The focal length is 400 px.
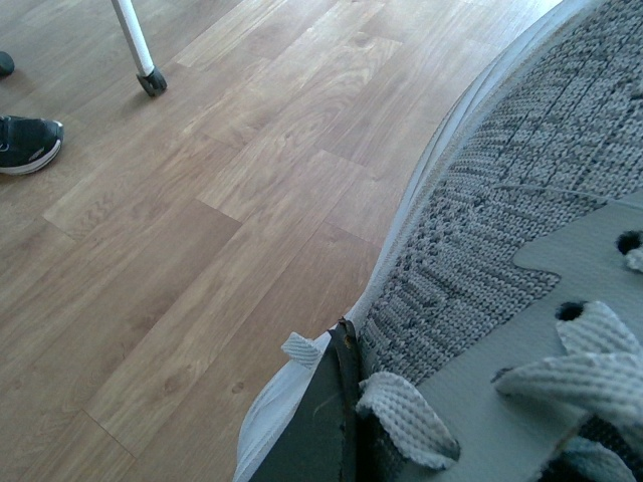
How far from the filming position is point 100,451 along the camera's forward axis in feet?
1.61

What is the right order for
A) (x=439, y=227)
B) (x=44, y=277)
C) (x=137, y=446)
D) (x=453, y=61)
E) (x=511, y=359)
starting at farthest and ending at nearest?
(x=453, y=61) → (x=44, y=277) → (x=137, y=446) → (x=439, y=227) → (x=511, y=359)

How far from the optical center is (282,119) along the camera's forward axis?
76.7 centimetres

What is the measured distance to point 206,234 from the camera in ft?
2.11

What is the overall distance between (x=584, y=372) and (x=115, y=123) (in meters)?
0.91

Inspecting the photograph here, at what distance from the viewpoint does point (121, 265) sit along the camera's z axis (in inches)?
24.71

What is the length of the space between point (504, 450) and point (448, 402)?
0.035 feet

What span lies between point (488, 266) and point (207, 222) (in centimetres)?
61.9

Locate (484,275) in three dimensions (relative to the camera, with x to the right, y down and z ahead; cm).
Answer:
(3.1, 0.6, 7.6)

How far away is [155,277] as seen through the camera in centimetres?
61.2

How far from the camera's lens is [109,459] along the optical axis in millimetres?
484

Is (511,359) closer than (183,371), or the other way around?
(511,359)

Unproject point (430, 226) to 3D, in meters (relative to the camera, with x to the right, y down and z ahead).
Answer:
(0.026, -0.005, 0.095)

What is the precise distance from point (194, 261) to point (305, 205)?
19.7 cm

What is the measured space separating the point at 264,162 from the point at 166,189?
17.8 centimetres

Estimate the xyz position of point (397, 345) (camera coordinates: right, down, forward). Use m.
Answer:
(0.015, 0.020, 0.080)

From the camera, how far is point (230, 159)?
28.47 inches

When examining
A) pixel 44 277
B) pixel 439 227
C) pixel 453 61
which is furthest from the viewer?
pixel 453 61

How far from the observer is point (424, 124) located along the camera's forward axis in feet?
2.40

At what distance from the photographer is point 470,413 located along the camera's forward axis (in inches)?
2.57

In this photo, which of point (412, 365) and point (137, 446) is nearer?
point (412, 365)

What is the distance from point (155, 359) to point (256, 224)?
0.815 ft
